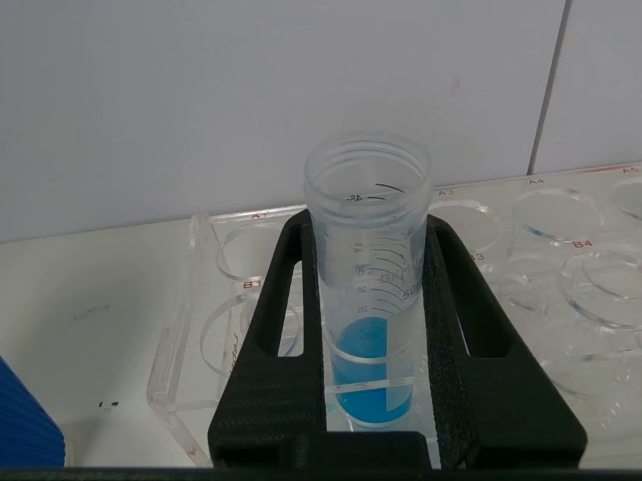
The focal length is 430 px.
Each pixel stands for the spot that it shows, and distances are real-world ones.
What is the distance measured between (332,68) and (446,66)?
0.213 feet

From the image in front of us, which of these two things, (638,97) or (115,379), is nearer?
(115,379)

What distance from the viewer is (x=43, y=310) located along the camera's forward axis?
0.27 meters

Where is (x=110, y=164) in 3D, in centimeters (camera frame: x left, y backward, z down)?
(13.4, -27.5, -4.8)

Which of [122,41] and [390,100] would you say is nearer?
[122,41]

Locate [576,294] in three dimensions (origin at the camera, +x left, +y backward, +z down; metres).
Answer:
(-0.134, -0.222, 0.028)

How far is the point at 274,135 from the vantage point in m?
0.27

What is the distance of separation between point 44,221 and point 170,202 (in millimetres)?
91

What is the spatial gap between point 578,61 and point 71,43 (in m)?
0.28

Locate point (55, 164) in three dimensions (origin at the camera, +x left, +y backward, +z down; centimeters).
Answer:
(16.8, -27.4, -4.8)

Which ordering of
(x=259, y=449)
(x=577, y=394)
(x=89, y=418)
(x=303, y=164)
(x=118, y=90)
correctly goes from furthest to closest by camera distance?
1. (x=303, y=164)
2. (x=118, y=90)
3. (x=89, y=418)
4. (x=577, y=394)
5. (x=259, y=449)

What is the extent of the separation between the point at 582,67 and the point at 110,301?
31.9 centimetres

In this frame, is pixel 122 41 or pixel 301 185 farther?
pixel 301 185

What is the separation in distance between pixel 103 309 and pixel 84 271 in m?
0.04

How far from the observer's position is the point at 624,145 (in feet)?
0.94

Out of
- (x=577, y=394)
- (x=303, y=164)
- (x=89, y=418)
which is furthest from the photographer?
(x=303, y=164)

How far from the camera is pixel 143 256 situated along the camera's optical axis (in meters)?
0.29

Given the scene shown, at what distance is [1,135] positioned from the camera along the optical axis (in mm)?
259

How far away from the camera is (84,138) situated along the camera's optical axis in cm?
26.3

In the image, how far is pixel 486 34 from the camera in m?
0.23

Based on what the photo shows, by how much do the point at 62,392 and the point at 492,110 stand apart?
0.29 meters

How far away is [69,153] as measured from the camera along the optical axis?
0.27 metres

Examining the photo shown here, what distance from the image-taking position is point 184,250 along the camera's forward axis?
0.29m
